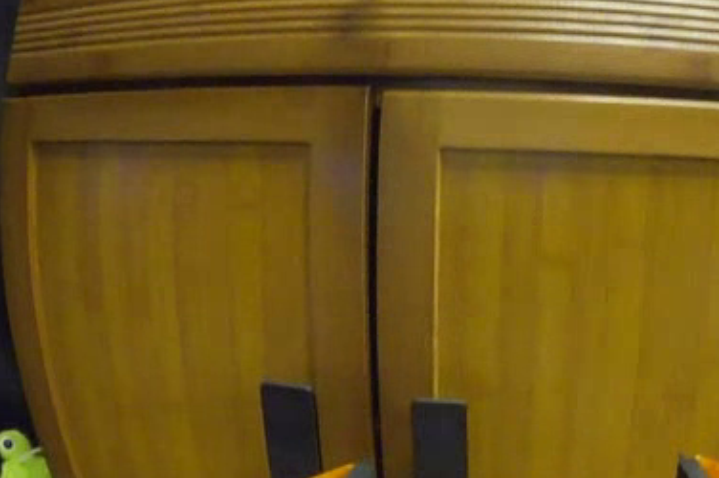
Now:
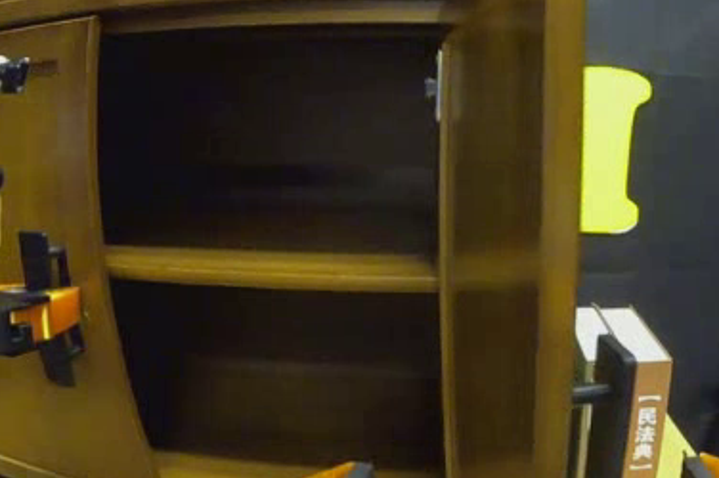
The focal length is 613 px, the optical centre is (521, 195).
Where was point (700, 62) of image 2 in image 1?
out of view
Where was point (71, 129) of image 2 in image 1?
[315, 243]
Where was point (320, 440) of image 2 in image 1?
out of view
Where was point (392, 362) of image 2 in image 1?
hidden
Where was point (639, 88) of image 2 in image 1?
out of view
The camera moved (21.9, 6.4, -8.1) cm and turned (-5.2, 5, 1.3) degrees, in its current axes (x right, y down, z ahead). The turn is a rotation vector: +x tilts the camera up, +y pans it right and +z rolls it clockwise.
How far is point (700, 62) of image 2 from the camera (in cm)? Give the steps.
In image 1: out of view, so can't triangulate
Depth by eye ≈ 112.6 cm
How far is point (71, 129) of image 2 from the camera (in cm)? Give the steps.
In image 1: (315, 243)
Lens distortion: too large to triangulate
Depth by eye ≈ 39.2 cm
